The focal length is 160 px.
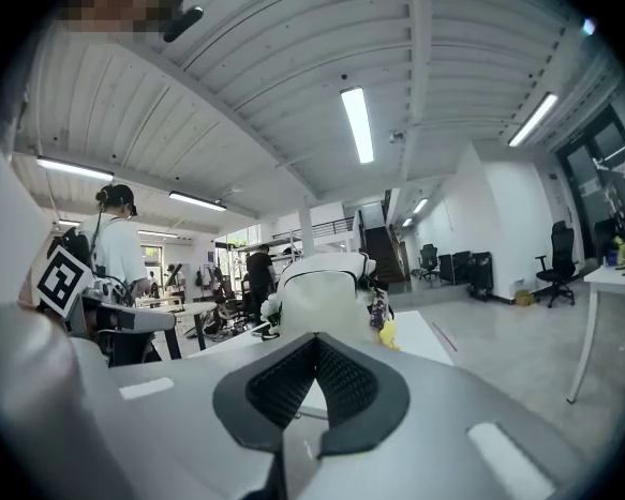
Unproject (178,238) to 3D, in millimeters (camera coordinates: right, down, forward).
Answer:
(-4573, -426, 4653)

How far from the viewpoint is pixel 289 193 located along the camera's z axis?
11.808 feet

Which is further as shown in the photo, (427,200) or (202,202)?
(427,200)

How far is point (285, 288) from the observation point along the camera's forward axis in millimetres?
502

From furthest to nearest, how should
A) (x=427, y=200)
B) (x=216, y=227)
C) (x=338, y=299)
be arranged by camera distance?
(x=216, y=227) > (x=427, y=200) > (x=338, y=299)

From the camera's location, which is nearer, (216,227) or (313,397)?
(313,397)

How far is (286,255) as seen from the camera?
11.467 ft

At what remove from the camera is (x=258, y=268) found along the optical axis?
2.455m

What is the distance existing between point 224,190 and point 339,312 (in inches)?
137.01

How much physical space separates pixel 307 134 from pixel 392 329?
7.986 feet

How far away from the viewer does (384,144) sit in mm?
2216

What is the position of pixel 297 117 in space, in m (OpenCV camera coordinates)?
(-0.196, -1.630, 1.667)

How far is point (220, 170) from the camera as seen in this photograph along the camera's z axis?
2.415m

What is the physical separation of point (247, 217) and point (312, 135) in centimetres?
303.3

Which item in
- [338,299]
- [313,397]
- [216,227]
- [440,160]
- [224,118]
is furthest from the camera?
[216,227]

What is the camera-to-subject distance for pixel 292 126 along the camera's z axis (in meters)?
1.811

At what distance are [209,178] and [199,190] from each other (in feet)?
1.586

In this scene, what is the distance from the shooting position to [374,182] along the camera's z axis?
3.283 metres

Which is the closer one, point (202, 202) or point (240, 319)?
point (202, 202)

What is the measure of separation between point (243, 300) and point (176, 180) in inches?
103.28

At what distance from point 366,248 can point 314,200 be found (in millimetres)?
3357

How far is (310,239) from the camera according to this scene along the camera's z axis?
3.808 meters

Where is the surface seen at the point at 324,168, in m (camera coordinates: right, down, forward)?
(0.212, -1.527, 2.845)
